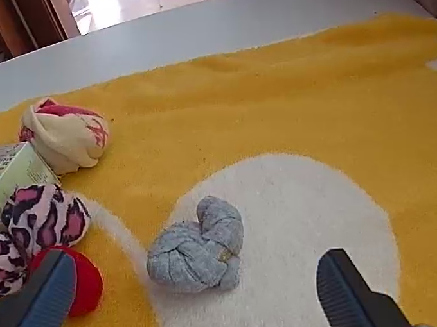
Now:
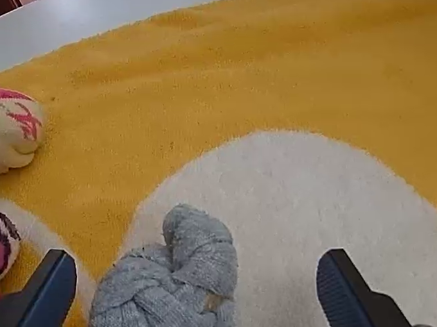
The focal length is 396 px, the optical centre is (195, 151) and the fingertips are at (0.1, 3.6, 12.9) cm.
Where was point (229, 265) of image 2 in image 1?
[237, 232]
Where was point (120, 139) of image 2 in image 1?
[165, 152]
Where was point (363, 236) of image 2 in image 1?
[331, 226]
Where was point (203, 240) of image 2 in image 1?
[222, 215]
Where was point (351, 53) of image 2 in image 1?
[341, 98]
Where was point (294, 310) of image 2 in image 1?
[279, 269]
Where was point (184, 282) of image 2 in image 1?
[209, 239]
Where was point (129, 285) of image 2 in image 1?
[175, 239]
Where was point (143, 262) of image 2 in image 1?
[183, 228]
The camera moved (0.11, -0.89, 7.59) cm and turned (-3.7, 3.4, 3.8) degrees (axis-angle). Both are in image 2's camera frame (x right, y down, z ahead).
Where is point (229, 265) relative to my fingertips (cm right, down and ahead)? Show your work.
Match in image 1: (237, 232)
Lens distortion: small
Corrected for the turn = (237, 232) rotated by (3.7, -3.4, -3.8) degrees = (217, 203)
Parallax in y = 203 - 265 = -62 px
Pixels from centre = 203 - 151 = 52 px
Depth = (focal length · move down - pixels from centre · move ahead) / parallax = (396 · (-0.89) - 52 · 7.59) / (-62) = (-352.44 - 394.68) / (-62) = -747.12 / (-62) = 12.1 cm
Right of the camera ≈ 1.1 cm
Down from the camera ≈ 3.6 cm
Offset = (right, down, depth) - fingertips = (1.1, 3.6, 12.1) - (0.1, 3.6, 12.9) = (1.0, 0.0, -0.8) cm
Between the fingers? yes
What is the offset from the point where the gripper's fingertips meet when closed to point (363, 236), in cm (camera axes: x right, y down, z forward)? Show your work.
Match in image 1: (331, 226)
Lens distortion: significant, but it mostly cancels in the depth
Corrected for the turn = (331, 226) rotated by (3.7, -3.4, -3.8) degrees = (308, 191)
Parallax in x = 308 - 363 = -55 px
Pixels from centre = 308 - 195 = 113 px
Depth = (focal length · move right - pixels from centre · move ahead) / parallax = (396 · 0.11 - 113 · 7.59) / (-55) = (43.56 - 857.67) / (-55) = -814.11 / (-55) = 14.8 cm
Right of the camera ≈ 6.8 cm
Down from the camera ≈ 3.5 cm
Offset = (right, down, depth) - fingertips = (6.8, 3.5, 14.8) - (0.1, 3.6, 12.9) = (6.7, -0.1, 1.9) cm
Between the fingers? no
